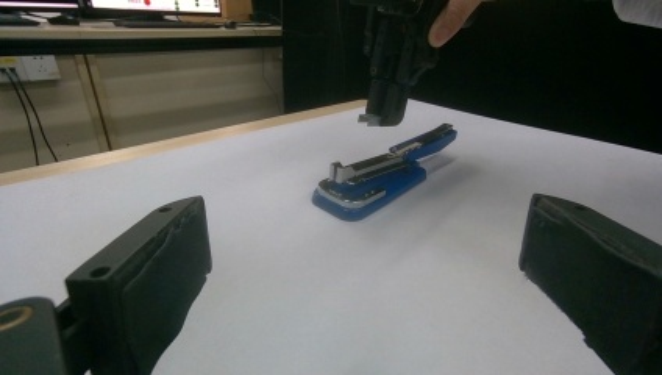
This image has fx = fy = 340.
please estimate depth for pixel (x=458, y=153)
I need it in cm. Leave out the unit. Answer: 45.0
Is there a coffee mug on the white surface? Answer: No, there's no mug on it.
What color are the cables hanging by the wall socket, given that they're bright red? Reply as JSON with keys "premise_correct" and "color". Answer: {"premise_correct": false, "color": "black"}
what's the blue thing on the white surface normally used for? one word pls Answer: Stapling
